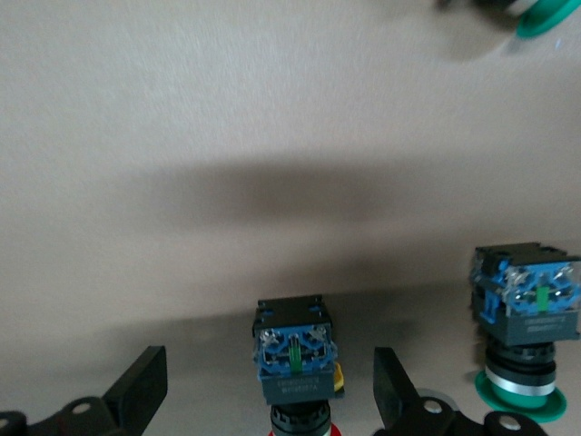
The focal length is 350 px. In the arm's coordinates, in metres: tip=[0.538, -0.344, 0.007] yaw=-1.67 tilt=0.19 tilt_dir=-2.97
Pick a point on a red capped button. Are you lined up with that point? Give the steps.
Red capped button: at (295, 359)
Going straight down, the gripper lands at: (271, 355)
Gap right in the image ≈ 0.011 m
Gap up in the image ≈ 0.001 m
Image right, in the arm's axes = (cos(yaw), sin(yaw)) = (cos(-1.67), sin(-1.67)) = (-0.099, -0.995)
Image up, in the arm's axes = (-sin(yaw), cos(yaw)) = (0.995, -0.099)
Move = gap right × image right + gap up × image up = 0.011 × (-0.099, -0.995) + 0.001 × (0.995, -0.099) = (0.000, -0.011) m
Goal = tip + move = (0.538, -0.344) + (0.000, -0.011) = (0.538, -0.355) m
Length of the move = √(0.000² + (-0.011)²) = 0.011 m
Lined up (within 0.02 m)? 0.011 < 0.02, so yes
